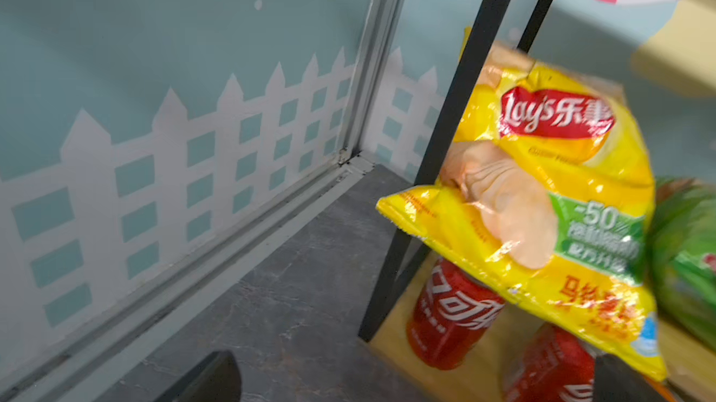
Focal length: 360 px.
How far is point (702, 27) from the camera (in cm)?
39.3
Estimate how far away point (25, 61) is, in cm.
19.9
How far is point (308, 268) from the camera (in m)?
0.393
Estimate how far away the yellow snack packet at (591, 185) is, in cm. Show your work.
Physical size ≈ 13.6 cm
Edge pixels: (513, 302), (635, 121)
Apparent size = √((635 − 513)² + (302 − 121)²) = 218 px
Distance from the camera = focal length × physical size ÷ apparent size = 360 × 13.6 ÷ 218 = 22.5 cm
